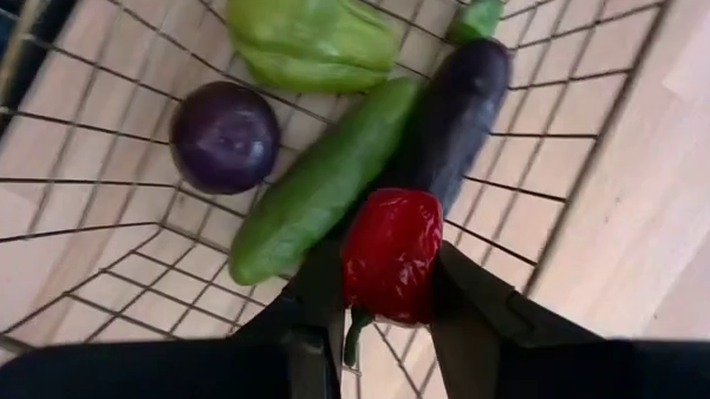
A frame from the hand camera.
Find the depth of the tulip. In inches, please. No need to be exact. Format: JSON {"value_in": null}
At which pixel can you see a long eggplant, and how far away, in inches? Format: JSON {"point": [456, 113], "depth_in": 8}
